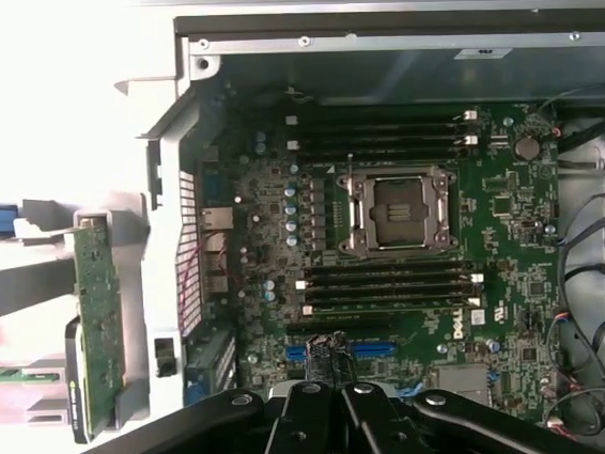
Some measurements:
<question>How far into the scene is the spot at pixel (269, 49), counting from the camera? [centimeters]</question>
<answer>Around 20.7 centimeters.</answer>
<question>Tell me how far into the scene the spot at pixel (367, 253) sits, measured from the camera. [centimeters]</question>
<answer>Around 35.5 centimeters.</answer>
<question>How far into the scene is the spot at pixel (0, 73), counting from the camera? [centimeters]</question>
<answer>Around 37.2 centimeters.</answer>
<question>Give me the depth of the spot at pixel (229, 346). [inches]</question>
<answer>Around 12.7 inches.</answer>
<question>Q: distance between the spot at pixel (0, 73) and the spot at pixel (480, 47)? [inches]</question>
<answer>Around 15.5 inches.</answer>
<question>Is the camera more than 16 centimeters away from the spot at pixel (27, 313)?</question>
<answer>Yes.</answer>
